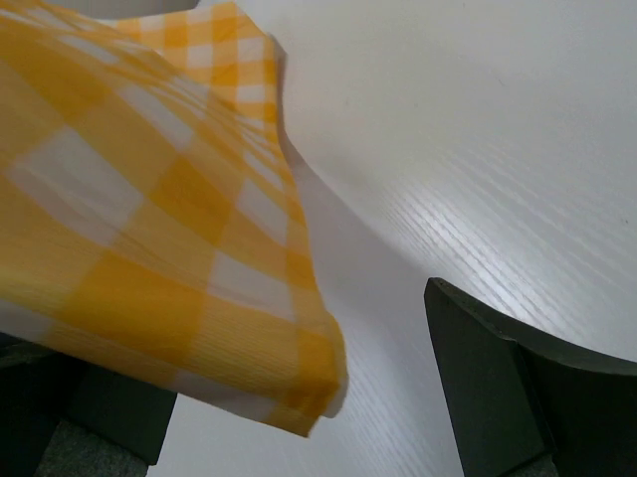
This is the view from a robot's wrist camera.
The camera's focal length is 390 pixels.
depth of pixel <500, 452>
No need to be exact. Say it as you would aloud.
nine centimetres

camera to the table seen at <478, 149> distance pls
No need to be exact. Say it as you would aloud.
twenty-three centimetres

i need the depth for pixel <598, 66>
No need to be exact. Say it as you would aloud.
twenty-one centimetres

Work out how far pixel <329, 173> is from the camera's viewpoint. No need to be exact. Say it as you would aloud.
thirty centimetres

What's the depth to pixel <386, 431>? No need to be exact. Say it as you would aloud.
twenty-two centimetres

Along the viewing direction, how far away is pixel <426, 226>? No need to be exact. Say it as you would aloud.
twenty-four centimetres

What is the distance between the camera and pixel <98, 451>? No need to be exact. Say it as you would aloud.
eight centimetres

